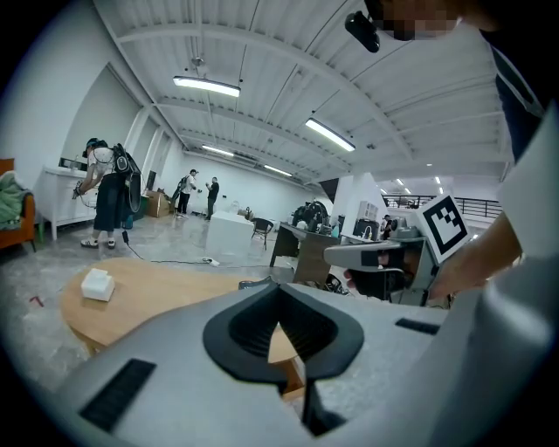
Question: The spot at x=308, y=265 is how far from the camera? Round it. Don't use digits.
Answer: one hundred thirty-five centimetres

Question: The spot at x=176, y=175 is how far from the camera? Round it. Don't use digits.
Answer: four hundred twenty-two centimetres

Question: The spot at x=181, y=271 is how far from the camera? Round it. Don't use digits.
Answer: fifty-five centimetres

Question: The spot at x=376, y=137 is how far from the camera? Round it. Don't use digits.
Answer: two hundred five centimetres

